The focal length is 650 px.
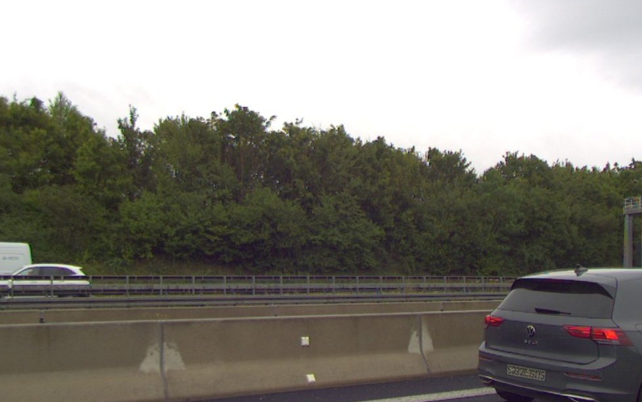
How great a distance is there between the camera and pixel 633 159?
80387 millimetres

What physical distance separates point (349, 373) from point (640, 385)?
3220 millimetres

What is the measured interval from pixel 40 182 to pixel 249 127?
1700 centimetres

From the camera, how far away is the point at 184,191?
46466mm

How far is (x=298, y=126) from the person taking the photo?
184ft

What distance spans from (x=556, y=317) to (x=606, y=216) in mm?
68933

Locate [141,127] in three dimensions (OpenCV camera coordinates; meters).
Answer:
(-13.85, -5.40, 50.34)

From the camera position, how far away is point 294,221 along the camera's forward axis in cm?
4801

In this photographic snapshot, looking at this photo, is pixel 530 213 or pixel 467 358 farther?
pixel 530 213

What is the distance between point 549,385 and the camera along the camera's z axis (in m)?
5.00

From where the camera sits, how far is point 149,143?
50118 millimetres

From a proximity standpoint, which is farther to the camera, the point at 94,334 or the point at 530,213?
the point at 530,213

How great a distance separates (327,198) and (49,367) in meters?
48.4

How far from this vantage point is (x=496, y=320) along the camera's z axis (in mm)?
5243

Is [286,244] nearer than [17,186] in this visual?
No

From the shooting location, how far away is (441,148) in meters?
65.7

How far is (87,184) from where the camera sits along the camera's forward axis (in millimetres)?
44606

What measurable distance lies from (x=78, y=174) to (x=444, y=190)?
3123cm

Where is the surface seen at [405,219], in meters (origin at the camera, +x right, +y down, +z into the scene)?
(7.32, 1.55, 57.08)

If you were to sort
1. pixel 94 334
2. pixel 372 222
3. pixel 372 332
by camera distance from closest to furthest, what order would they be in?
pixel 94 334 < pixel 372 332 < pixel 372 222

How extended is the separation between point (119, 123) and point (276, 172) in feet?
41.7

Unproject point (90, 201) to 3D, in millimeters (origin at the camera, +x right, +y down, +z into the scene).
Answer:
(-15705, 37, 43981)

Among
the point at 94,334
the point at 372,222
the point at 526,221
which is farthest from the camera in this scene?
the point at 526,221
